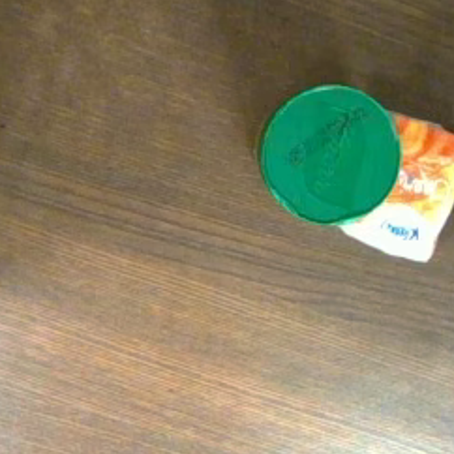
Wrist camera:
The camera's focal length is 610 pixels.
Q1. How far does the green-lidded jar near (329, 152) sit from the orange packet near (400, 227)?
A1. 8.3 centimetres.

